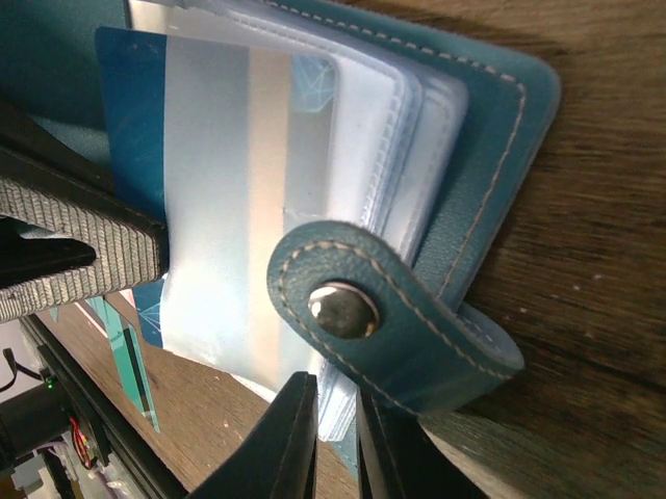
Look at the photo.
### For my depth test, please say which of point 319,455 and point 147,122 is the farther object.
point 319,455

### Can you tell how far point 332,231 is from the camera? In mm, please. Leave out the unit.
60

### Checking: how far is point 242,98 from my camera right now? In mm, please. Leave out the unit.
75

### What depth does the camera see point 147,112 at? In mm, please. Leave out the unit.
86

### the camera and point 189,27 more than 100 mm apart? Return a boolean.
false

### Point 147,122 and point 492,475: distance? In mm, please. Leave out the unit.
104

